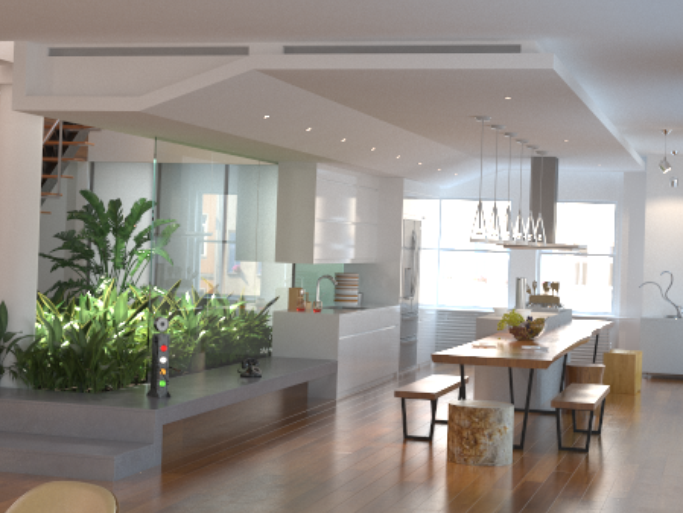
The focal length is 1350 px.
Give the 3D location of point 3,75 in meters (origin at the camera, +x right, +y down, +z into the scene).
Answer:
(-2.46, -1.32, 9.80)

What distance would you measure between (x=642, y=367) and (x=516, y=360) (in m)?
6.89

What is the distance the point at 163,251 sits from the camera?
34.6ft

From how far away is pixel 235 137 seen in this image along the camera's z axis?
402 inches

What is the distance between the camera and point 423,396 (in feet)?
33.7

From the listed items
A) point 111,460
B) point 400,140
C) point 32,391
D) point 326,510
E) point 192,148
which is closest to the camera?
point 326,510

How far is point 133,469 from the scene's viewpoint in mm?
8508

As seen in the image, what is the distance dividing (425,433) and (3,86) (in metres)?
4.24

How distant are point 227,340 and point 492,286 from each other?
6541 millimetres

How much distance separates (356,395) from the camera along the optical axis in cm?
1338

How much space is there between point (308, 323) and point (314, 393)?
0.68 m

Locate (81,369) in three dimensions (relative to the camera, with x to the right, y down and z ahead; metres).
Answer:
(-1.85, 0.80, 9.63)

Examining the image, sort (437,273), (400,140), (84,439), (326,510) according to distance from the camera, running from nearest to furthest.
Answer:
(326,510) < (84,439) < (400,140) < (437,273)

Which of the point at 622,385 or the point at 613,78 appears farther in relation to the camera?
the point at 622,385

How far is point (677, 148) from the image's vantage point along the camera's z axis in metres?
15.4

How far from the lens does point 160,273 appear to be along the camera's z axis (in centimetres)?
1051

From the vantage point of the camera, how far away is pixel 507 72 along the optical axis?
7837 mm

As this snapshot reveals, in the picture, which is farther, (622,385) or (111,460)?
(622,385)

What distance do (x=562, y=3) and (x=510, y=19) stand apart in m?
0.53

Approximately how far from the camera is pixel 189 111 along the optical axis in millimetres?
8738

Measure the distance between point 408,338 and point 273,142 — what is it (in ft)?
18.3

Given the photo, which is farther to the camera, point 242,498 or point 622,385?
point 622,385

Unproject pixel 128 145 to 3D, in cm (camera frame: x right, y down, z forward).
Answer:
(-225, -117, 1421)
